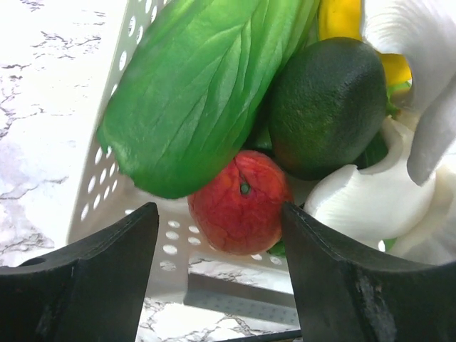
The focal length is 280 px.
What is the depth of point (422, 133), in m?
0.095
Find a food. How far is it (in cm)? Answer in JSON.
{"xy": [235, 210], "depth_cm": 14.4}
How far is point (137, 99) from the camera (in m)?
0.114
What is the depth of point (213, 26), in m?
0.118
